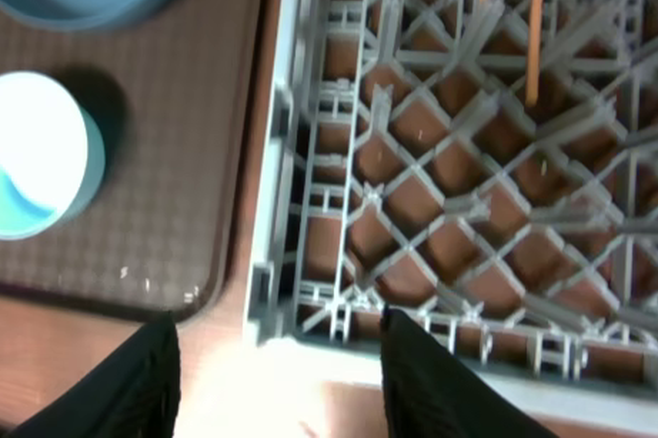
1. left or right: the light blue cup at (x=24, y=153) position relative to gripper in the image?
Left
2. moving the gripper 20 inches forward: do the fingertips end up past the light blue cup? Write 1 for yes and 0 for no.
1
